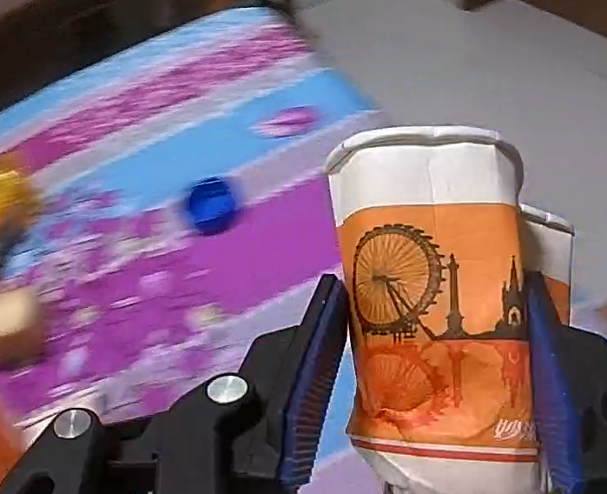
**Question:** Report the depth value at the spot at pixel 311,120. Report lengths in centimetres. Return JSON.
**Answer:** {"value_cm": 36.4}

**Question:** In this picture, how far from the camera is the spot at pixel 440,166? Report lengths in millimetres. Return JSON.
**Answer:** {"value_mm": 111}

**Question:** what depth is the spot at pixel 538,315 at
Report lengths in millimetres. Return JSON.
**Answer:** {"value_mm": 97}

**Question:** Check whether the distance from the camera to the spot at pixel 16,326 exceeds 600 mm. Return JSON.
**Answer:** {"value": false}

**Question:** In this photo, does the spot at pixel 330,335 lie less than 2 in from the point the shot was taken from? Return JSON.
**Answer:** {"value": false}

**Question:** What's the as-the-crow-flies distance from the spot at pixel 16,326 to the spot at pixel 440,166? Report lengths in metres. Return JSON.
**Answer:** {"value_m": 0.252}

